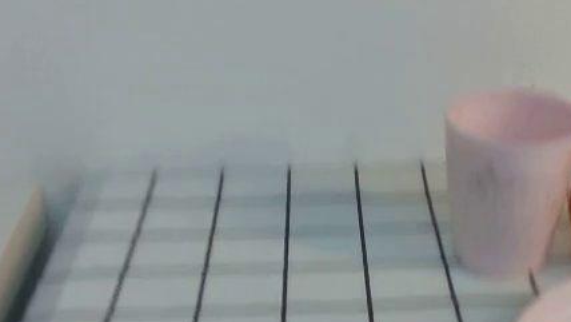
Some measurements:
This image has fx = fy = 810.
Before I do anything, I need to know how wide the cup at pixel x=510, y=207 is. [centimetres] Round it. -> ~7 cm
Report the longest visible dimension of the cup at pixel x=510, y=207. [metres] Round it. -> ~0.12 m
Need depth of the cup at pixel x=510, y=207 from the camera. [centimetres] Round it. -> ~45 cm
